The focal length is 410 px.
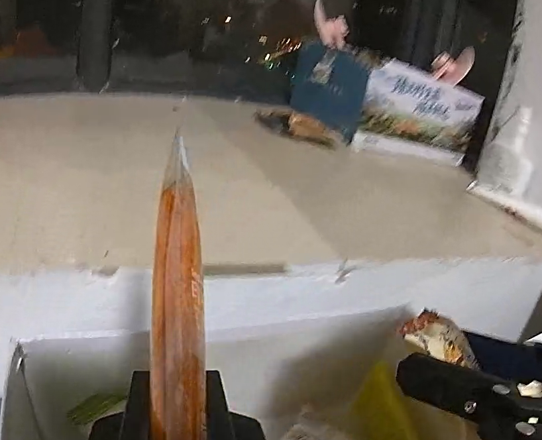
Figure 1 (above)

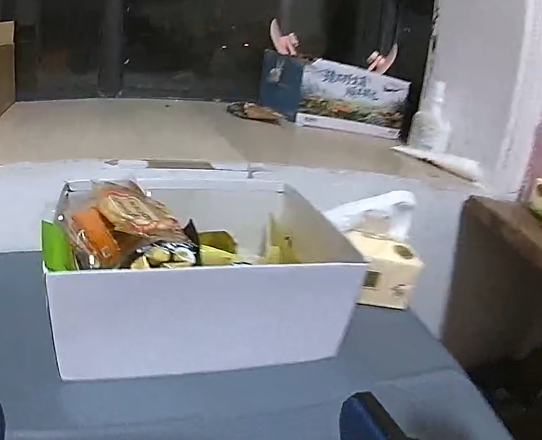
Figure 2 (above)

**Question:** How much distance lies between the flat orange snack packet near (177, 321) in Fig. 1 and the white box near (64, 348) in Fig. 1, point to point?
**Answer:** Around 143 millimeters

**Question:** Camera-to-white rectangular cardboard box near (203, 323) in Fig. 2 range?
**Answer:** Around 334 millimeters

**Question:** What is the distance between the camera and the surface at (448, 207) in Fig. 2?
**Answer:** Around 749 millimeters

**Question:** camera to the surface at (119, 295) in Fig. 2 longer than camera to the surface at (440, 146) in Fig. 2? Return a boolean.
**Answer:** False

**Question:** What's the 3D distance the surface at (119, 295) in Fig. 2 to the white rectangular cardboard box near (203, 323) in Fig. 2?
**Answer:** Around 78 millimeters

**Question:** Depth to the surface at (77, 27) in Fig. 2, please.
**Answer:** Around 848 millimeters

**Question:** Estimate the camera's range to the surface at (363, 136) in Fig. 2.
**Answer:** Around 939 millimeters

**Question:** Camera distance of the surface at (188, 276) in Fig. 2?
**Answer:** Around 307 millimeters

